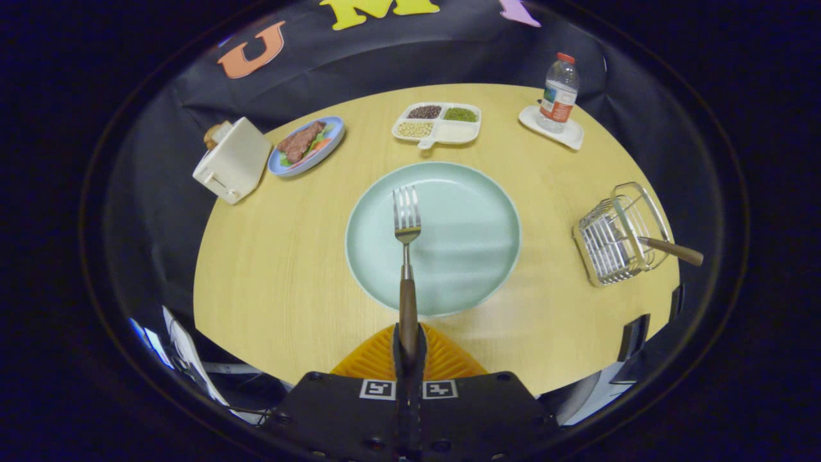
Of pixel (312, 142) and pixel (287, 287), pixel (287, 287) is lower.
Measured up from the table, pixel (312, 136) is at 3.1cm.
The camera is 23.1cm above the table.
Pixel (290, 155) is 3.1cm above the table.
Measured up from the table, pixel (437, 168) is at 2.5cm.
